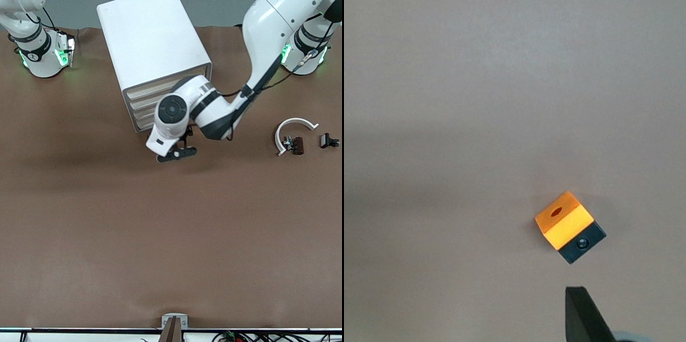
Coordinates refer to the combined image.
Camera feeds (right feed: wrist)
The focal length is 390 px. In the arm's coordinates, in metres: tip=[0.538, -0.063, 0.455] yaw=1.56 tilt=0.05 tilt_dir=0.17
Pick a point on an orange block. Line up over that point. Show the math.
Orange block: at (567, 225)
Where the gripper would land: (463, 140)
Gap right in the image ~ 0.150 m
Gap up in the image ~ -0.117 m
Image right, in the arm's axes = (cos(yaw), sin(yaw)) = (cos(1.56), sin(1.56)) = (0.011, 1.000)
Image up, in the arm's axes = (-sin(yaw), cos(yaw)) = (-1.000, 0.011)
Move = gap right * image right + gap up * image up = 0.150 * (0.011, 1.000) + (-0.117) * (-1.000, 0.011) = (0.119, 0.149) m
Target = tip + move = (0.538, -0.063) + (0.119, 0.149) = (0.657, 0.086) m
Distance to move = sqrt(0.119**2 + 0.149**2) = 0.191 m
Already lined up (within 0.02 m)? 0.191 >= 0.02, so no
